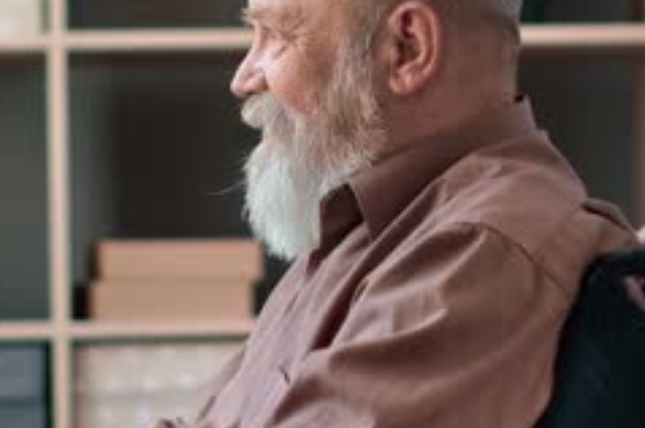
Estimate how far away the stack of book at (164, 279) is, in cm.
301.2
